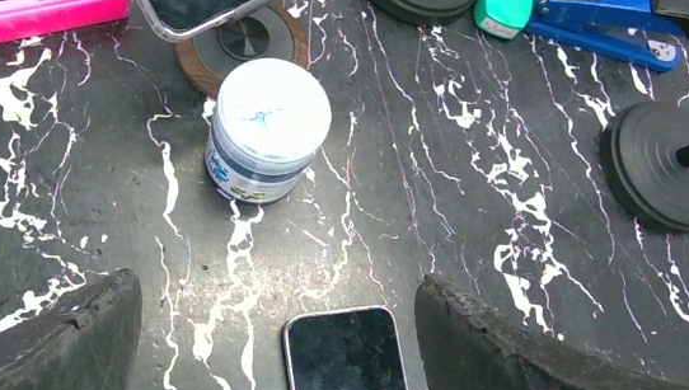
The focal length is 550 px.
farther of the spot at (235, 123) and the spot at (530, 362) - The spot at (235, 123)
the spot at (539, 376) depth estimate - 3.2 inches
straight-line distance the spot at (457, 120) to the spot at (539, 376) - 14.2 inches
